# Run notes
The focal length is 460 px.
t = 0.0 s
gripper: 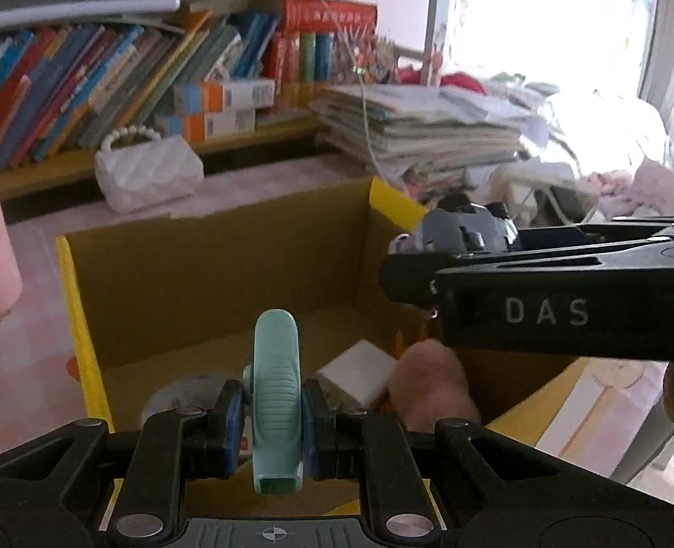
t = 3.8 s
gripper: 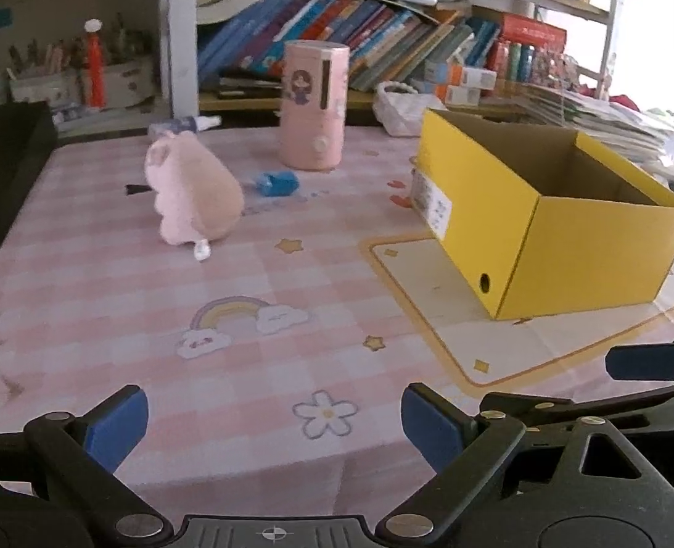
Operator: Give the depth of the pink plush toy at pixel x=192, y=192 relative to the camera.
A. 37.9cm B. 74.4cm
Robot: A
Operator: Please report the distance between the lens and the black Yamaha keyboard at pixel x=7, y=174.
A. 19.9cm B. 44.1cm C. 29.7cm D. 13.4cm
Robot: B
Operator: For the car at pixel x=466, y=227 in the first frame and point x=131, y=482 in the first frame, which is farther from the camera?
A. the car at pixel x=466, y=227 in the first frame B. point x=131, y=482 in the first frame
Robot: A
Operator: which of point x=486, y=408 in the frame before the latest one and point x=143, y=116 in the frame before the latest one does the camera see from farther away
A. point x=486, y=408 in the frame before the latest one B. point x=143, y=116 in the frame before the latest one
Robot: B
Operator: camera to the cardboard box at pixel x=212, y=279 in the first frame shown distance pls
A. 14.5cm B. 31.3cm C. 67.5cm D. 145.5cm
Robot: B
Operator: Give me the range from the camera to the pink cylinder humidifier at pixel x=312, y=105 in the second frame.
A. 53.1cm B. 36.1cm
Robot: A
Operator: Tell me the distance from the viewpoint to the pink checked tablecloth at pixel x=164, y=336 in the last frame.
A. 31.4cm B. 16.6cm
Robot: A
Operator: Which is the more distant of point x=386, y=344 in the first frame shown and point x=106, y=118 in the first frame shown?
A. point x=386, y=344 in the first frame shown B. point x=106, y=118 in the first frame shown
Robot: B
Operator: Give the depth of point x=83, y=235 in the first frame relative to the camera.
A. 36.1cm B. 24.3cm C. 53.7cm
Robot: B
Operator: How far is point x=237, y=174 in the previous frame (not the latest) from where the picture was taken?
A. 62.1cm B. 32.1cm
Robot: A
